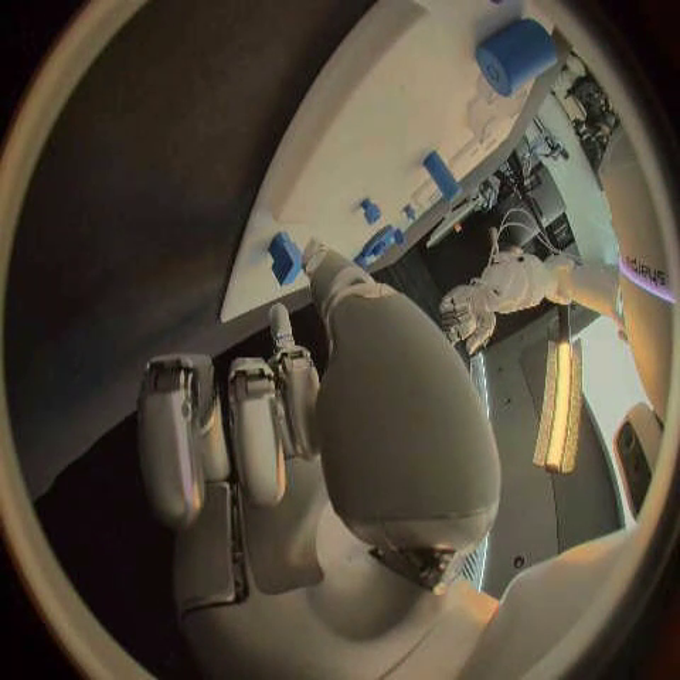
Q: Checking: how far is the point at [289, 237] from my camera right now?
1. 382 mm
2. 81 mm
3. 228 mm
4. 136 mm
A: 4. 136 mm
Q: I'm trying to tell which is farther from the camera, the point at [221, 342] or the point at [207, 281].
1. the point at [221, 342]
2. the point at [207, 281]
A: 1. the point at [221, 342]
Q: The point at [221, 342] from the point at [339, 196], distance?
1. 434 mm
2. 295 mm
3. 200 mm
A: 3. 200 mm
